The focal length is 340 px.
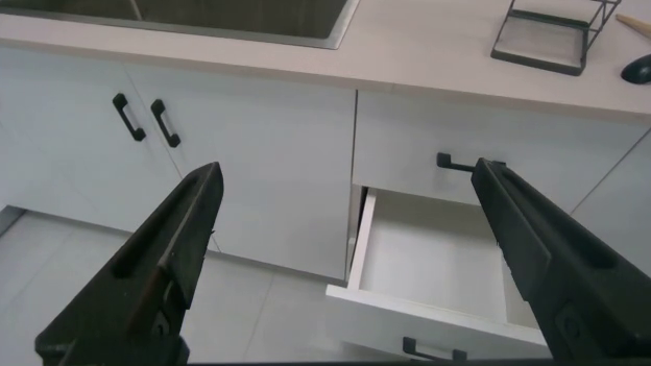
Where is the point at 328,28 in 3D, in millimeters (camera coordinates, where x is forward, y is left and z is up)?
(555, -3, 252)

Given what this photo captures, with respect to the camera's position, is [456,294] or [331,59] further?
[456,294]

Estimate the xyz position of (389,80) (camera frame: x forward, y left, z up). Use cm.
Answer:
(45.2, -8.4, 13.6)

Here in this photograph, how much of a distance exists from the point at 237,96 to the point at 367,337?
473 millimetres

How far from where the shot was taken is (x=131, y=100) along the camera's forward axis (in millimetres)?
555

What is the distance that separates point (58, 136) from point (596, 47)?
39.32 inches

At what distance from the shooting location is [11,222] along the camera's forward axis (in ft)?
3.83

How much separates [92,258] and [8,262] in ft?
0.89

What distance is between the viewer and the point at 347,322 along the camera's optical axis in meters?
0.58

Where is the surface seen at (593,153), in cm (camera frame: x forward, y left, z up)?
(45.0, -35.8, 3.9)

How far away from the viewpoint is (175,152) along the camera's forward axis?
25.28 inches

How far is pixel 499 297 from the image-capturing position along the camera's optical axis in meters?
0.68

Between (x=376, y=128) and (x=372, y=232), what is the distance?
34.0 centimetres

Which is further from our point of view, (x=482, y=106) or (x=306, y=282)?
(x=306, y=282)

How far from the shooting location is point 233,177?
0.67 meters

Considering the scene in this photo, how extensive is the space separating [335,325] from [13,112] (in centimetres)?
75.7

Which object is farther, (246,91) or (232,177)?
(232,177)

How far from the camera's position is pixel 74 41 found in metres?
0.50

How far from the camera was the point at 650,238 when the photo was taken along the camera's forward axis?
0.56 m

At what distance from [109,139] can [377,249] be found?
23.41 inches

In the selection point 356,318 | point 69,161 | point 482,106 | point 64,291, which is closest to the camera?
point 482,106

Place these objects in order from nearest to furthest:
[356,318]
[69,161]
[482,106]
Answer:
1. [482,106]
2. [356,318]
3. [69,161]

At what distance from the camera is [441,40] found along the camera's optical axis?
53.5cm
